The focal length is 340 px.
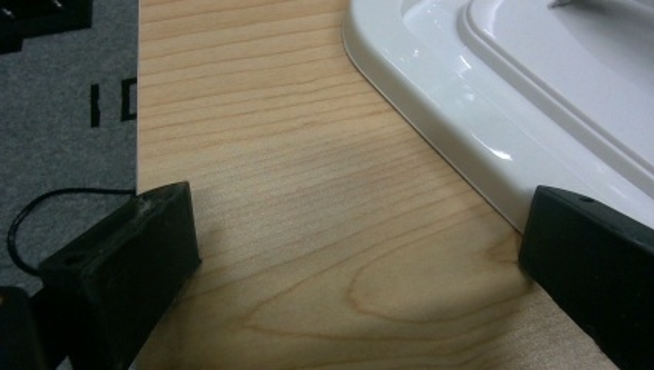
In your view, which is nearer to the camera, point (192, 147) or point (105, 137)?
point (192, 147)

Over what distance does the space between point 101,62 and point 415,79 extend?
1.056 meters

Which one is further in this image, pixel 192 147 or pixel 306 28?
pixel 306 28

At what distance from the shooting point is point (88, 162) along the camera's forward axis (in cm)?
76.9

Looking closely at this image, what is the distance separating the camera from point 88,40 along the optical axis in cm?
92.9

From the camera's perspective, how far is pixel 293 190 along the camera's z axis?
0.107 metres

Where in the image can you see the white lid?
(463,122)

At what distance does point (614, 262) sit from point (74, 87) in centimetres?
110.2

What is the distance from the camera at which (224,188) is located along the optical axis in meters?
0.107

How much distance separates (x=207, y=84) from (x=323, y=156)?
0.175 ft

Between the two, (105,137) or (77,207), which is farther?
(105,137)

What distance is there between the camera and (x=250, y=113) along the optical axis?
4.70 inches

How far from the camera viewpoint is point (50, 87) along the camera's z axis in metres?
0.863

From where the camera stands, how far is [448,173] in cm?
11.0

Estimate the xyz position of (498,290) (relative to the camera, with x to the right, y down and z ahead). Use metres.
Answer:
(0.048, 0.030, 0.094)

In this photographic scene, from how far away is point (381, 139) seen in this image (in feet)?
0.377

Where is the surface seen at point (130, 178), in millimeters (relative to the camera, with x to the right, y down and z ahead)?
(-443, -16, 749)

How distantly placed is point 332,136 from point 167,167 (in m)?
0.056
